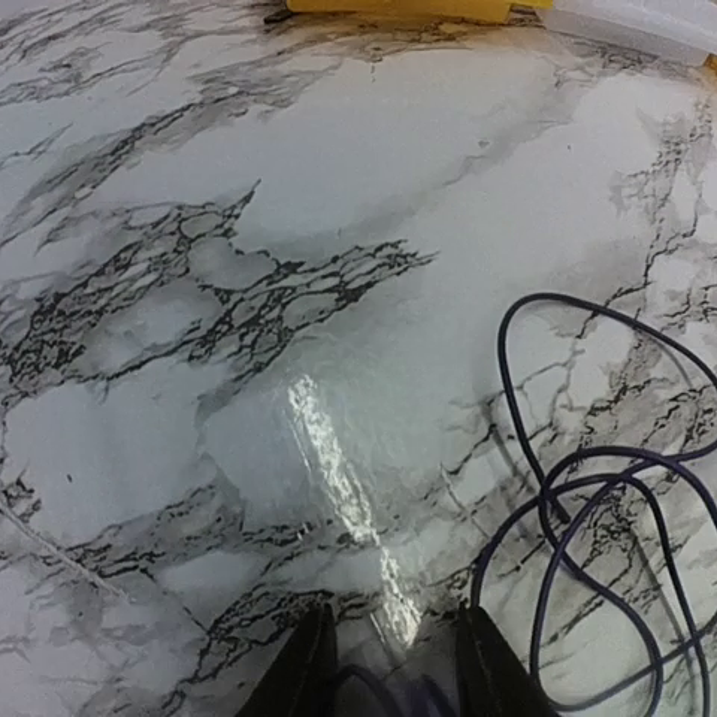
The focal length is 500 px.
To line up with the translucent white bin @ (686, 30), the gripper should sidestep right.
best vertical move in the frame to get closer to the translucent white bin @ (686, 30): up
